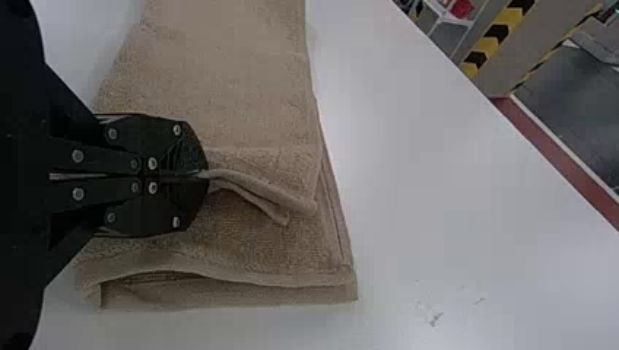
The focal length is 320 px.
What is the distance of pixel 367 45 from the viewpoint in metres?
0.464

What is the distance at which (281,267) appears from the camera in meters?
0.209

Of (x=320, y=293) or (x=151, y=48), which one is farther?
(x=151, y=48)

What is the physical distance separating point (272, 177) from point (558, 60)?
5196 mm

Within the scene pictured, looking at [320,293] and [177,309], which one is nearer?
[177,309]

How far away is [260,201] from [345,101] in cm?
18.2

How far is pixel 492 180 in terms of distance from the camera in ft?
1.183

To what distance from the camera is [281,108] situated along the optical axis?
0.290 metres

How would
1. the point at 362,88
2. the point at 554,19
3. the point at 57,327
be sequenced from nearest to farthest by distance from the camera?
the point at 57,327 → the point at 362,88 → the point at 554,19

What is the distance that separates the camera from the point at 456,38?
2.159 m

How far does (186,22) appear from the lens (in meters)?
0.327

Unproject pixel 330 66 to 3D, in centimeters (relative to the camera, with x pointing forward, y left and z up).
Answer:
(39.4, -2.0, 13.4)

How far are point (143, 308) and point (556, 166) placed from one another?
9.093 feet

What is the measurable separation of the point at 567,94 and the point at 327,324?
4.248 metres

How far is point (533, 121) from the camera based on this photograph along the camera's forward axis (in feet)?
8.535

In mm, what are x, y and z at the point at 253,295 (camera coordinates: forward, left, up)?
(194, 37, -75)

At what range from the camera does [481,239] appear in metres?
0.293

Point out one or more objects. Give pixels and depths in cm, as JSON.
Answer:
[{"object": "towel", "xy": [241, 94], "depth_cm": 28.8}]
